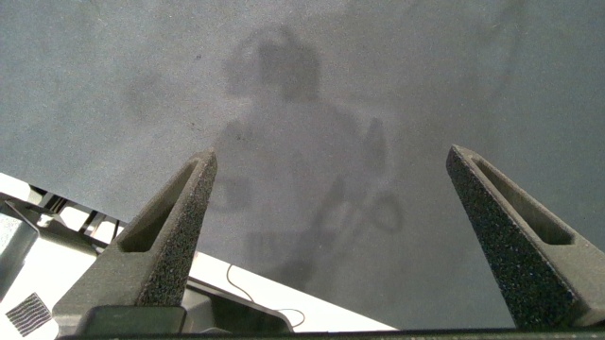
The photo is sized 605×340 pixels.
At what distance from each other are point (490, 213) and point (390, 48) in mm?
145

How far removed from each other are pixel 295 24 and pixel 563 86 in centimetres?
19.9

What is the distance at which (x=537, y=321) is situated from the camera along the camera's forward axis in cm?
7.6

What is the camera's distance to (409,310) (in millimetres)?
288

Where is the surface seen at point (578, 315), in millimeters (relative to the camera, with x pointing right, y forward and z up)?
(57, 65, -31)

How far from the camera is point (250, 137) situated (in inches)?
8.62

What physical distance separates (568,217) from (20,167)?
17.01 inches

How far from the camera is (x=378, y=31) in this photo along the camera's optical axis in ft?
0.655

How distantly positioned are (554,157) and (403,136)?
12.7 cm

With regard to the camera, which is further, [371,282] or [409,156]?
[371,282]

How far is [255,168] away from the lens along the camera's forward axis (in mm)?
228

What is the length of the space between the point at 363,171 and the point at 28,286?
0.316 metres

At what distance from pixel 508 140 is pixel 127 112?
0.911ft

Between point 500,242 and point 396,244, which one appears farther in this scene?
point 396,244

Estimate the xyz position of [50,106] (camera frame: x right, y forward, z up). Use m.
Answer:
(-0.169, 0.201, 0.042)

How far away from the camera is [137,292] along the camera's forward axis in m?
0.065

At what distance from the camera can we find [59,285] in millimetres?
283

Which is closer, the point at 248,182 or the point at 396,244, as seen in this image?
the point at 248,182

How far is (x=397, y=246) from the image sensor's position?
26.1 centimetres

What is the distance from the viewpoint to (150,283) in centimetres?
6.9

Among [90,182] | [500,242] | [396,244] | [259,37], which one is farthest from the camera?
[396,244]

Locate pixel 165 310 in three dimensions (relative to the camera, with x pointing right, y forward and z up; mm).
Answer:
(-28, 61, -28)

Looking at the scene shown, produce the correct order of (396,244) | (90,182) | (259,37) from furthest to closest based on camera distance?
(396,244) > (90,182) > (259,37)
